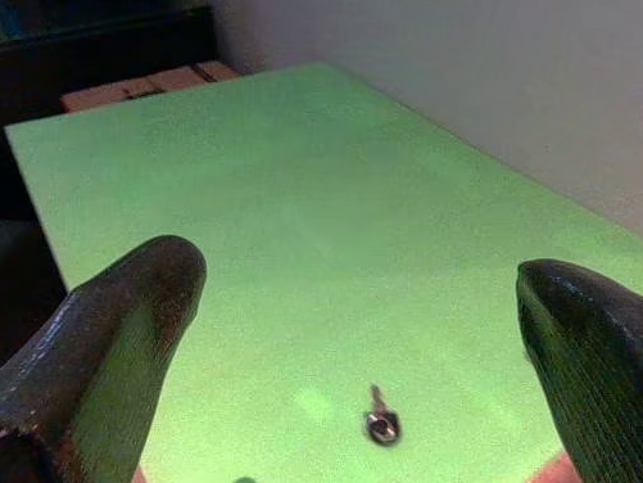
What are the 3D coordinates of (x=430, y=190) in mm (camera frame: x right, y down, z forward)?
(112, -50, 527)

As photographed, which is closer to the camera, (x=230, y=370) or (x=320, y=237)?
(x=230, y=370)

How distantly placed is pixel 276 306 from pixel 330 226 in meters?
0.109

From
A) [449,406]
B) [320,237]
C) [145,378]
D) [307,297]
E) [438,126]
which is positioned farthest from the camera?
[438,126]

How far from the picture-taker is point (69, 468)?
0.060 metres

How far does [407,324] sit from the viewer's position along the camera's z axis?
15.27 inches

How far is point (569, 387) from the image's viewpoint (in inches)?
3.26

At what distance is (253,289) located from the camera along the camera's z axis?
0.407 metres

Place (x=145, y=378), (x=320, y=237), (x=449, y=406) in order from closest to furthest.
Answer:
(x=145, y=378) < (x=449, y=406) < (x=320, y=237)

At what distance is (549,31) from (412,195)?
197 millimetres

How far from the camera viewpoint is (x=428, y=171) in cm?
55.4

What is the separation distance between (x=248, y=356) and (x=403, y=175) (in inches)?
10.85

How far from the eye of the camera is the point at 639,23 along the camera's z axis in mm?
412

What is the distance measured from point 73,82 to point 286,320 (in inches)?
28.60

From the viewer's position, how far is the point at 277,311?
1.286 feet

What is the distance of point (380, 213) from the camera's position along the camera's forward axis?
0.492m

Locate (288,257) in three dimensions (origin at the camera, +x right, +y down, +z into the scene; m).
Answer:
(-0.028, 0.015, 0.438)

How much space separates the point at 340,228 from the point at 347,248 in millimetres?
29

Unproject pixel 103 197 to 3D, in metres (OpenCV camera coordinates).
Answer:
(-0.212, -0.042, 0.495)

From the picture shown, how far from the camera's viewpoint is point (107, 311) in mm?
71

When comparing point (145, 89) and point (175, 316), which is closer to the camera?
point (175, 316)

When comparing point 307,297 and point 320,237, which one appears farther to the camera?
point 320,237

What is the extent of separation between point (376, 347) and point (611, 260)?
0.239 meters
